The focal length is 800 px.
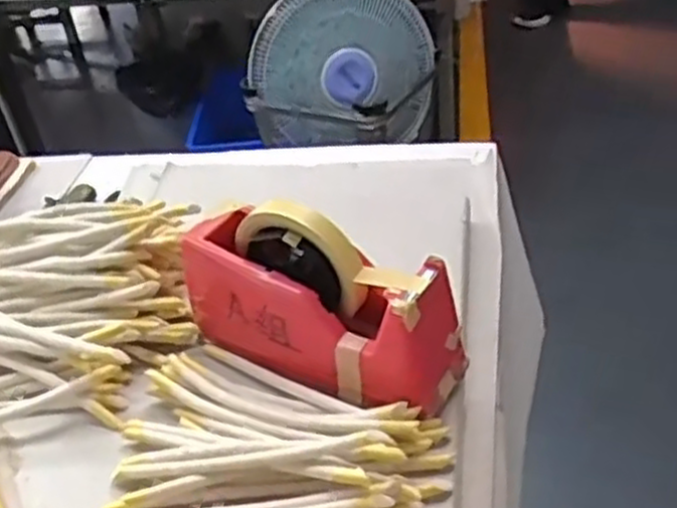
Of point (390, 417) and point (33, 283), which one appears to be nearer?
point (390, 417)

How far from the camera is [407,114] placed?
1.616 meters

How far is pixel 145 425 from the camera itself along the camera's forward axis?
0.538 meters

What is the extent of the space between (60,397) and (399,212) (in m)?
0.384

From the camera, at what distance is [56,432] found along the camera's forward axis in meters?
0.557

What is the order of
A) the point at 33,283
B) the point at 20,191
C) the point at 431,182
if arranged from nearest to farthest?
the point at 33,283 < the point at 431,182 < the point at 20,191

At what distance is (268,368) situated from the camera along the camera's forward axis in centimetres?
57.0

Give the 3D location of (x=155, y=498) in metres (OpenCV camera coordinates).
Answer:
(-0.114, 0.152, 0.490)

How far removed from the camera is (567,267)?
1711 mm

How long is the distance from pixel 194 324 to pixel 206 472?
0.488 feet

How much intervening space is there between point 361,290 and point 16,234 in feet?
0.983

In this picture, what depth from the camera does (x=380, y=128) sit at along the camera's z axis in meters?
1.636

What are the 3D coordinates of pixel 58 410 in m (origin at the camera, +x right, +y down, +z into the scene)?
(-0.200, 0.112, 0.568)

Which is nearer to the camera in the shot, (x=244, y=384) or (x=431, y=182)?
(x=244, y=384)

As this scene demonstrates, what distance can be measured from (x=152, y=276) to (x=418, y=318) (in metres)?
0.231

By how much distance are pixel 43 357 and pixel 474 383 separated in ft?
1.474

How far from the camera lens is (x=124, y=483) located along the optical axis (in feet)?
1.682

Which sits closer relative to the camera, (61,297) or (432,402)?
(432,402)

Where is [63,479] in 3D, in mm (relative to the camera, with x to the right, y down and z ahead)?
(-183, 150, 526)

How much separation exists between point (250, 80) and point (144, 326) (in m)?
1.154

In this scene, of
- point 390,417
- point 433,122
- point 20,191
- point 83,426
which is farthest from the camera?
point 433,122

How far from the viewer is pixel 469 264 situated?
2.495ft

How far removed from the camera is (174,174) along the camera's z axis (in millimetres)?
856
